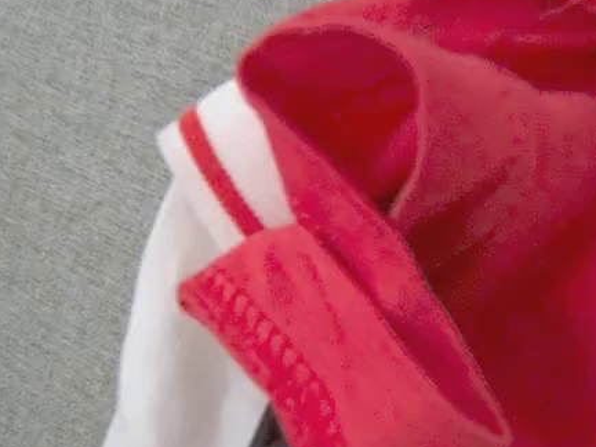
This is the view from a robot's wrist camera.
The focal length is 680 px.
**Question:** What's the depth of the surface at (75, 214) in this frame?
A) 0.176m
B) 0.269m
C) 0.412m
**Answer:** A

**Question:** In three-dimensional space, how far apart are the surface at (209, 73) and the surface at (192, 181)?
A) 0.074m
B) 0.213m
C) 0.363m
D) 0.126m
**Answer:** A

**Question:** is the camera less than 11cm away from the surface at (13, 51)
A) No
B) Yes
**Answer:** A

